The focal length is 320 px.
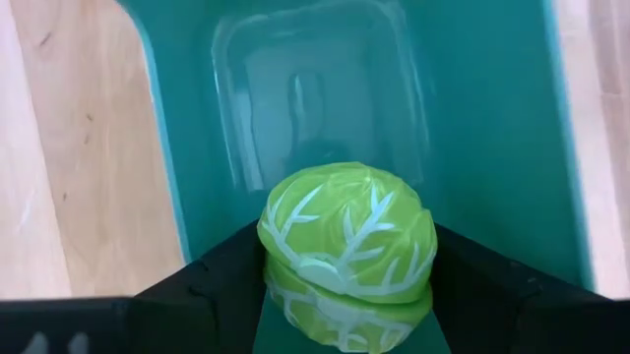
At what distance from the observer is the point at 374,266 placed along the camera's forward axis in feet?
0.271

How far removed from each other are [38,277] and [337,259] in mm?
132

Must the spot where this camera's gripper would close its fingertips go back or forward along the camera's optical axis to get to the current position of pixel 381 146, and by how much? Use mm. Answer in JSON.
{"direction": "forward", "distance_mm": 20}

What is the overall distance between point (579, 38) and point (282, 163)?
13.6 cm

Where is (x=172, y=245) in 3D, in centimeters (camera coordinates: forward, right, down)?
(13.2, -6.0, 2.7)

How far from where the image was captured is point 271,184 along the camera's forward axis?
0.130 m

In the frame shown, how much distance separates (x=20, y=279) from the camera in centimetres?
13.1

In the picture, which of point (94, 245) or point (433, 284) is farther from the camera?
point (94, 245)

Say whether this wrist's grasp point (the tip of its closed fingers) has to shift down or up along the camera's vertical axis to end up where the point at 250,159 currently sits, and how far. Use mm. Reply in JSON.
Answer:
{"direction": "up", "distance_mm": 27}

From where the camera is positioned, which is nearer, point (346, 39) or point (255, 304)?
point (255, 304)

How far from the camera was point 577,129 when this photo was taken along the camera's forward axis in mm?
134

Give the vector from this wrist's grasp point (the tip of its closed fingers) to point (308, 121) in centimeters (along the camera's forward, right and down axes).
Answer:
(2.0, -1.4, -4.3)

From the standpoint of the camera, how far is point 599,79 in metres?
0.134

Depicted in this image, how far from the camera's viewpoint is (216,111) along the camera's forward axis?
128 mm

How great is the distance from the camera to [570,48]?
13.3cm

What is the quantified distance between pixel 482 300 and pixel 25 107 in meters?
0.176

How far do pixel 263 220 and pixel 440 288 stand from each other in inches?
2.09

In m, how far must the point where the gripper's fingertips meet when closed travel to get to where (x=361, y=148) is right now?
0.039

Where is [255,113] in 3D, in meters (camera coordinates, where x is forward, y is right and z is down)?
(0.129, -0.025, -0.027)

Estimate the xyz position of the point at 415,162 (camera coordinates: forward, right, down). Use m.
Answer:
(0.129, 0.040, -0.007)

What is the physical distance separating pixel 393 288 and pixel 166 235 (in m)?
0.095

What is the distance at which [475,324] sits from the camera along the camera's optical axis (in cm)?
7.3

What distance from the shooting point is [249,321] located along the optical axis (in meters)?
0.081

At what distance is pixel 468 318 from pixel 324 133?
0.082 m

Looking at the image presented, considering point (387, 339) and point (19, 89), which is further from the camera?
point (19, 89)
